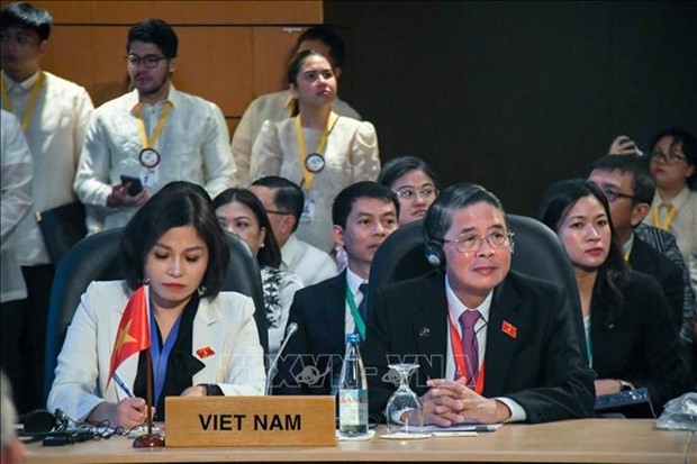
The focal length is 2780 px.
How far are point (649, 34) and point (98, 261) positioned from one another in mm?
8706

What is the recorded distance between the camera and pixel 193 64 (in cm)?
1496

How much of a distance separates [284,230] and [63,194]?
1.57 metres

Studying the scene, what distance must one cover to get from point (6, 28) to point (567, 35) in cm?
472

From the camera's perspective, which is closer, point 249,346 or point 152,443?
point 152,443

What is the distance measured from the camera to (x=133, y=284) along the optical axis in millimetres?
8282

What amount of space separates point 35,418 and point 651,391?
2.83 metres

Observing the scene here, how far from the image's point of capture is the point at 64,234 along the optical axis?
1304 centimetres

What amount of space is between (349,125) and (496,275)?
5206mm

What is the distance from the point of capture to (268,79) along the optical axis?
49.3 feet

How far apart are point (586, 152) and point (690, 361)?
17.7 ft

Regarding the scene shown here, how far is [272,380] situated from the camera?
8.40 metres

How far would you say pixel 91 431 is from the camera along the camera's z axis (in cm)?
739

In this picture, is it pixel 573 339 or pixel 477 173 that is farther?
pixel 477 173

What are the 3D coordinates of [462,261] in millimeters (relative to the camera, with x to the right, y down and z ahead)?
(339, 87, 8247)

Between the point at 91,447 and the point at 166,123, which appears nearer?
the point at 91,447

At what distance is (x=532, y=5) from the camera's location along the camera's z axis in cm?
1685

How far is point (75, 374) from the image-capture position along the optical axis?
26.5 feet

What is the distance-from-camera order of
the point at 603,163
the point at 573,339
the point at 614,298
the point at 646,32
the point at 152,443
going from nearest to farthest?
the point at 152,443 → the point at 573,339 → the point at 614,298 → the point at 603,163 → the point at 646,32

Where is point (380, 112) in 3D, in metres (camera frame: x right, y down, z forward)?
(0.20, -0.73, 17.00)

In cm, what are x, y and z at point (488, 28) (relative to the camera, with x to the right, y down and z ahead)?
(85, -124, 1688)

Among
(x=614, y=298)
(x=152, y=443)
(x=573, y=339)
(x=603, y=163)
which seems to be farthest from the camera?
(x=603, y=163)

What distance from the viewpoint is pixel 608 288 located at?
32.8ft
